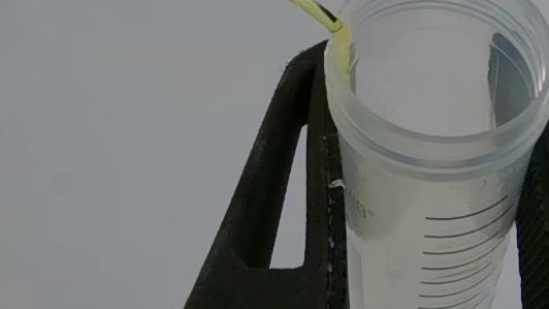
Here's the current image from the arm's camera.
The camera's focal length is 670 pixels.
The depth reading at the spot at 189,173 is thirty-three centimetres.
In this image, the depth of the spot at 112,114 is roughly thirty-four centimetres.
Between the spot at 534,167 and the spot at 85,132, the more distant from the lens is the spot at 85,132.
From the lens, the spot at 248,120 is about thirty-four centimetres away.
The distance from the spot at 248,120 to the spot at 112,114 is seven centimetres.
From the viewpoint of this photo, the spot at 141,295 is thirty-two centimetres away.
